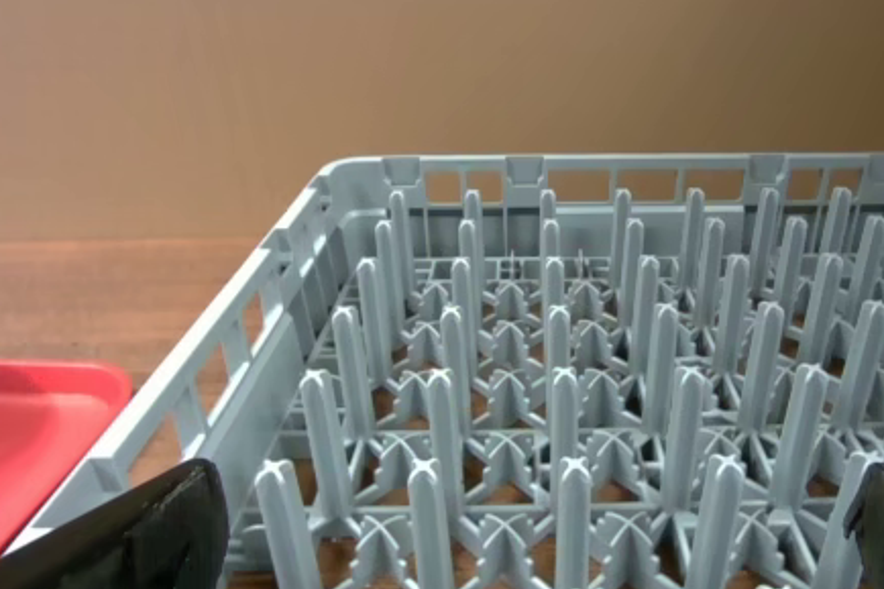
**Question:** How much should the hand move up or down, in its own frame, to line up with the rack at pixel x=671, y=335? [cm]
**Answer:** down 12.1 centimeters

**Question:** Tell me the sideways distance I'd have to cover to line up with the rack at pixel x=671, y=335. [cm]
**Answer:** right 6.9 centimeters

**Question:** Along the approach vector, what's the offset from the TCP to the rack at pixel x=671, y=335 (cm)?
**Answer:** roughly 23.9 centimeters

